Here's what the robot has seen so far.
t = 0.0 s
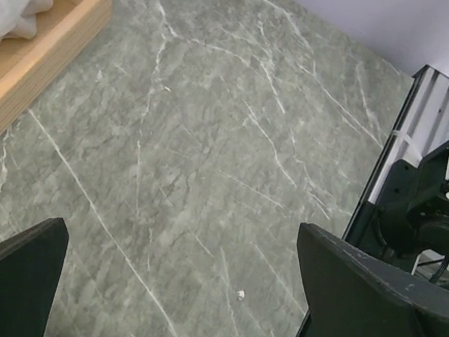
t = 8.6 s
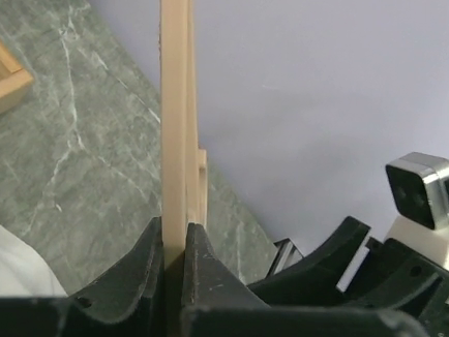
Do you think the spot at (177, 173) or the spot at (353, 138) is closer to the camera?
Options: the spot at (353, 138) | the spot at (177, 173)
the spot at (177, 173)
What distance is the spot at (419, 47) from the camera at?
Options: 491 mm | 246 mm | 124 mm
491 mm
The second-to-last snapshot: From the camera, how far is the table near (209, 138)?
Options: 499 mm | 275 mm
499 mm
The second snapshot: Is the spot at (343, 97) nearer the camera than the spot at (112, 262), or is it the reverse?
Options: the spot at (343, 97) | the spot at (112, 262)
the spot at (112, 262)
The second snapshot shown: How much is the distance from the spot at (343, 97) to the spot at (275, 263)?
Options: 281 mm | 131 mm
281 mm
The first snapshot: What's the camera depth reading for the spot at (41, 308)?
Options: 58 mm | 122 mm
122 mm
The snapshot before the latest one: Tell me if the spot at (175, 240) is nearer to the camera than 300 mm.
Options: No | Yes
No
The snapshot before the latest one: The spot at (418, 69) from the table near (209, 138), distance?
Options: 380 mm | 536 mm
380 mm
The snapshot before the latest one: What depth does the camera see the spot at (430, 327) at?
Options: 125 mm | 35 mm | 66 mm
66 mm
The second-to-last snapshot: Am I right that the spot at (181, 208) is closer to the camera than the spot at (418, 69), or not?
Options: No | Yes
Yes
